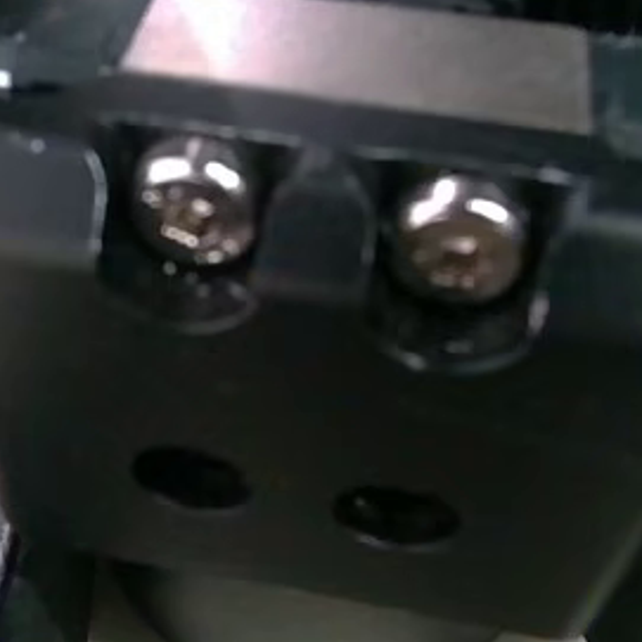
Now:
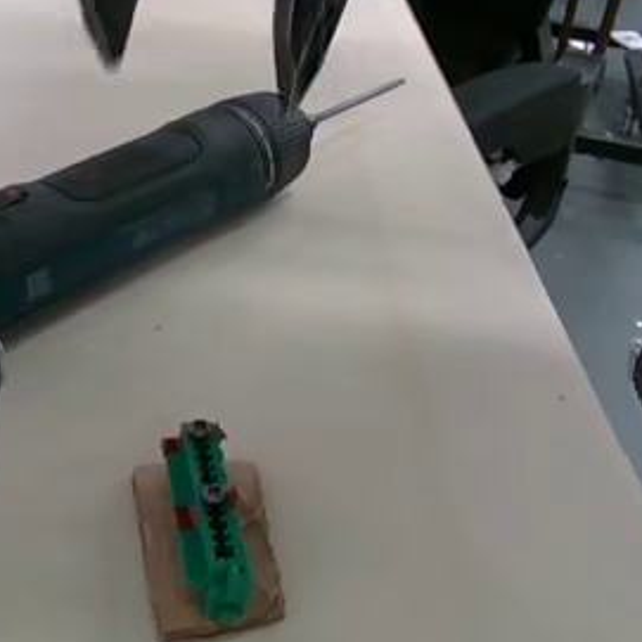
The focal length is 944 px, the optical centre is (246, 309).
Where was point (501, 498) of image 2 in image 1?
out of view
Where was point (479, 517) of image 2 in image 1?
out of view
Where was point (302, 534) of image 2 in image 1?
out of view
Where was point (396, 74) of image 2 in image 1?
out of view
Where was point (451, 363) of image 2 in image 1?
out of view
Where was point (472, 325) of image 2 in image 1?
out of view
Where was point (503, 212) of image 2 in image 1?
out of view
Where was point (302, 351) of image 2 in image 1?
out of view
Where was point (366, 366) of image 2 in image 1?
out of view
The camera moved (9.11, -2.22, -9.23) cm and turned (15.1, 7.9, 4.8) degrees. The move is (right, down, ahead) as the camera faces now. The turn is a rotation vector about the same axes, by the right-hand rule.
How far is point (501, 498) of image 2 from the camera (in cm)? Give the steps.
Same point in image 1: out of view, so can't triangulate
Estimated depth ≈ 22.9 cm
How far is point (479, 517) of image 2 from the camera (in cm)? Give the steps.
Same point in image 1: out of view, so can't triangulate
Estimated depth ≈ 22.3 cm
